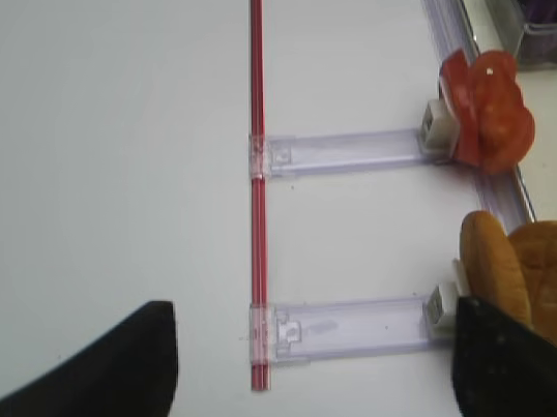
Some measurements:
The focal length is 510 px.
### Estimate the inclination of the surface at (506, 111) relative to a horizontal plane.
About 38 deg.

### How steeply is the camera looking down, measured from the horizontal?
About 59 deg.

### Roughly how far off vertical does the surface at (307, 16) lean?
About 90 deg.

